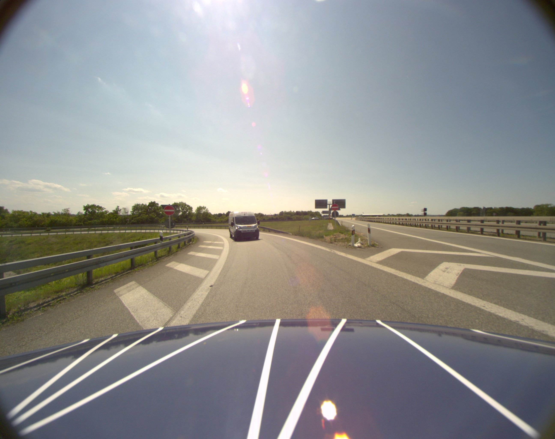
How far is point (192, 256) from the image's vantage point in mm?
10371

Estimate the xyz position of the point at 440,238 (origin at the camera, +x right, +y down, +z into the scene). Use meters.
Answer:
(10.12, 1.02, 12.14)

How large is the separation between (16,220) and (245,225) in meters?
104

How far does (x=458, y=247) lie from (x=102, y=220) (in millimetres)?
97889

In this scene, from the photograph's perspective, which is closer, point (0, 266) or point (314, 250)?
point (314, 250)

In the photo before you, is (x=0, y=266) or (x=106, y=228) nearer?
(x=0, y=266)

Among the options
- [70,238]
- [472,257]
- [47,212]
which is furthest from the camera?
[47,212]

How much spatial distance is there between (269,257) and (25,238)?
7013cm

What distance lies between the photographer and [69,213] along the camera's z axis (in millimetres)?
76245

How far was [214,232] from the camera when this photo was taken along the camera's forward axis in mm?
32384

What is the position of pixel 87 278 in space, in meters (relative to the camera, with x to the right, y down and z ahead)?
(-5.53, 1.64, 5.64)

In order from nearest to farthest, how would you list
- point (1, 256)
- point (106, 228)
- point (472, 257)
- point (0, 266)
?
point (472, 257)
point (0, 266)
point (1, 256)
point (106, 228)

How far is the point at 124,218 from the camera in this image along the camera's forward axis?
243ft

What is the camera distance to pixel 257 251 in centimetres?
1042

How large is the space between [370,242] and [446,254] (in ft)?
12.1

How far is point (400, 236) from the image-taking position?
13734mm

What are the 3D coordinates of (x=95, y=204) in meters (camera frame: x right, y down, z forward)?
(-74.29, -6.90, 79.03)

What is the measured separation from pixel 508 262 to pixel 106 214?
104 meters

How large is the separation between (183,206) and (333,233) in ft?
248

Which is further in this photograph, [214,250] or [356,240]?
[214,250]

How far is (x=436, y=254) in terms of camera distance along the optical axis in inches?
293

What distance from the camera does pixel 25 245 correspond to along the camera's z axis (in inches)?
1720

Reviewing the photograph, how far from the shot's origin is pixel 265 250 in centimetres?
1077
